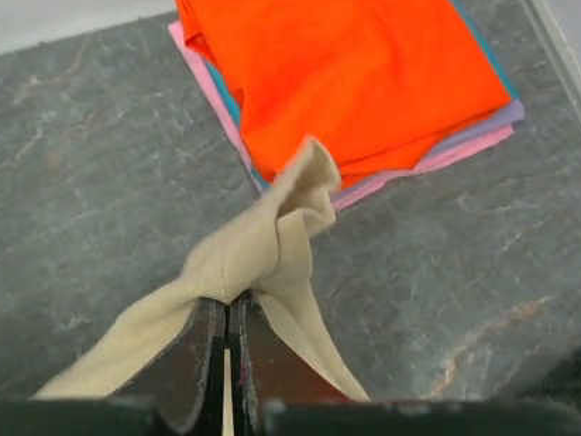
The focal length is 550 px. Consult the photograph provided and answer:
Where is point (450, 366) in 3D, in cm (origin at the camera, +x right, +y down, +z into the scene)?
(12.2, 11.3, 43.3)

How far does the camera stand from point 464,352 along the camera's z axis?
0.44 m

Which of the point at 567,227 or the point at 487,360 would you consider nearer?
the point at 487,360

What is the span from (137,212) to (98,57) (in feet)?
0.59

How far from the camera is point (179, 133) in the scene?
0.51 m

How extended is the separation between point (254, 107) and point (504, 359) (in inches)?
10.70

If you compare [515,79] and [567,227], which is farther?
[515,79]

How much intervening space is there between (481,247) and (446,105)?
0.12m

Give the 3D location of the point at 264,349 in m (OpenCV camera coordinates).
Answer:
(-0.005, 0.023, 0.098)

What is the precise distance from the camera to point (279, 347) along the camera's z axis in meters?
0.10

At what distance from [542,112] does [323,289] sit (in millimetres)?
253

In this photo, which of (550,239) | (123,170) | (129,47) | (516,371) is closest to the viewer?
(516,371)

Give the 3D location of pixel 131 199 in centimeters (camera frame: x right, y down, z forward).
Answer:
(-14.3, -1.7, 48.8)

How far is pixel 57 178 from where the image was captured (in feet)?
1.63

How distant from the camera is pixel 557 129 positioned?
50.2 cm

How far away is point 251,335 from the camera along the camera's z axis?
106 mm

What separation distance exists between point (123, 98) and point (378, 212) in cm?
26.7

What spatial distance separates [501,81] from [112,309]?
14.45 inches

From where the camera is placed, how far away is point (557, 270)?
1.501 ft

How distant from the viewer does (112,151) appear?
50.6cm

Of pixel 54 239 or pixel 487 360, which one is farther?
pixel 54 239

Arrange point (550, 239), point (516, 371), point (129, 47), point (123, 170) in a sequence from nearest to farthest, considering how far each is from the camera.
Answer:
point (516, 371)
point (550, 239)
point (123, 170)
point (129, 47)

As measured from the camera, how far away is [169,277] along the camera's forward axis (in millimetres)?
462
